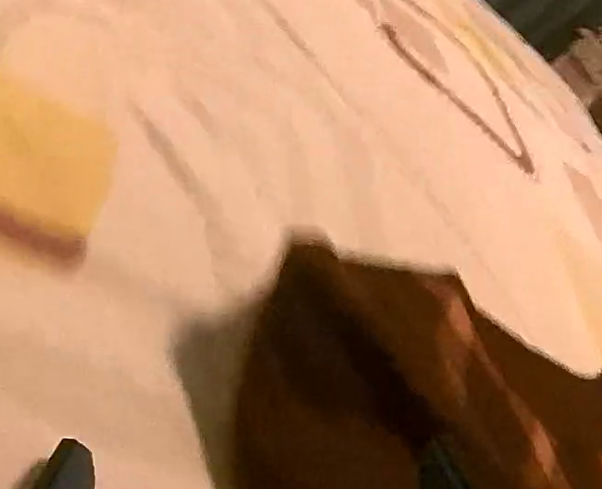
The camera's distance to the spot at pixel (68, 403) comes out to 0.12 meters.
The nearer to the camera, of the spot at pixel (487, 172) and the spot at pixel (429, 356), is the spot at pixel (429, 356).
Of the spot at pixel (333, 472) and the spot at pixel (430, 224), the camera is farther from the spot at pixel (430, 224).
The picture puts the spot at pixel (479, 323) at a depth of 0.26 meters.
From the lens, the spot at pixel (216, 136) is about 0.22 meters away.
